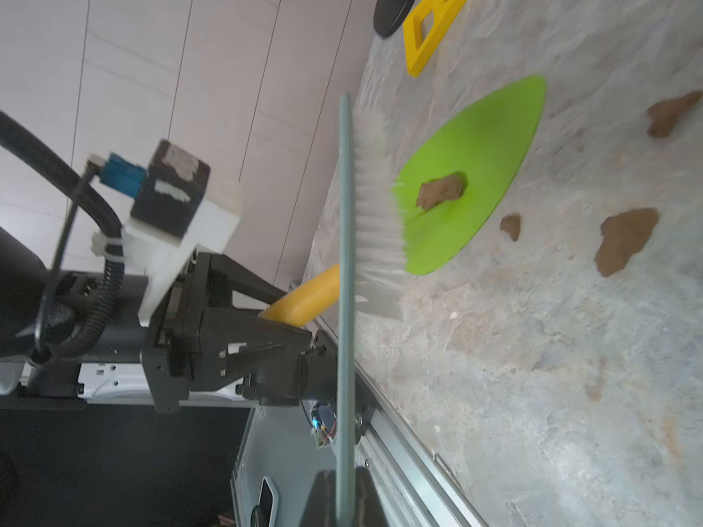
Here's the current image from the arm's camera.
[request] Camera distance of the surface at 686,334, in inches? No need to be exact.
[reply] Somewhere near 8 inches.
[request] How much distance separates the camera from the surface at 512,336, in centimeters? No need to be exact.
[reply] 29 centimeters or so.
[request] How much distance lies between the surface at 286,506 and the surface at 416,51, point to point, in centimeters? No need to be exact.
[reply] Close to 72 centimeters.
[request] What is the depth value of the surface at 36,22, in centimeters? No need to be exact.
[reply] 51 centimeters.
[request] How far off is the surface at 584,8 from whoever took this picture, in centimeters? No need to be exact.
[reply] The surface at 584,8 sits about 31 centimeters away.
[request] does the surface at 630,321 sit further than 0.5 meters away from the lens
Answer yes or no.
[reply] no
